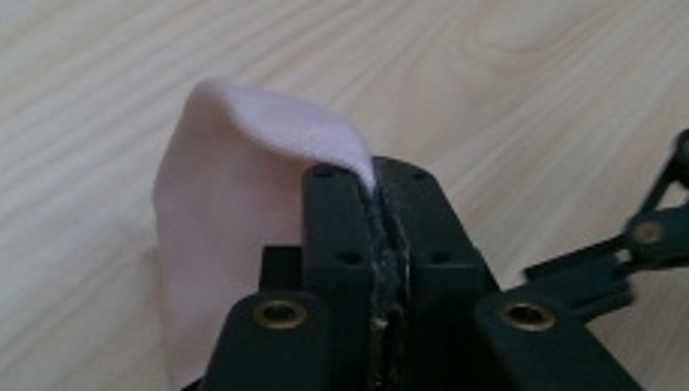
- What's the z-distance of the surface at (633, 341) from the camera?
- 224 mm
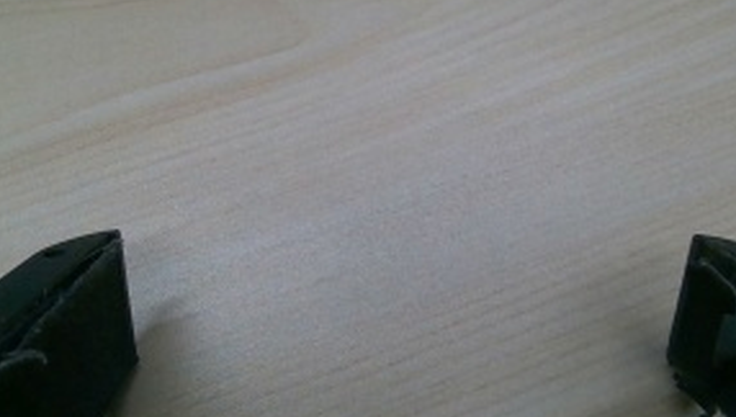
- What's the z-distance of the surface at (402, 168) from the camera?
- 115 mm
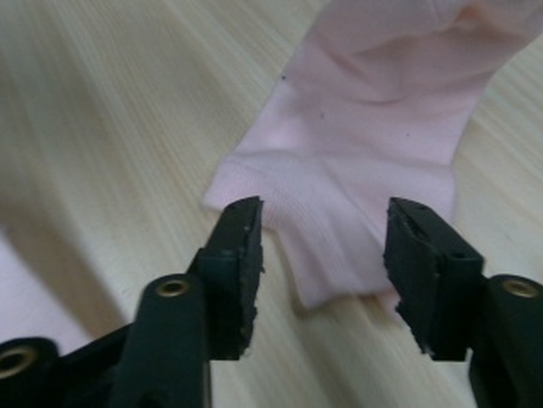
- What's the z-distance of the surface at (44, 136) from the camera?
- 164 mm
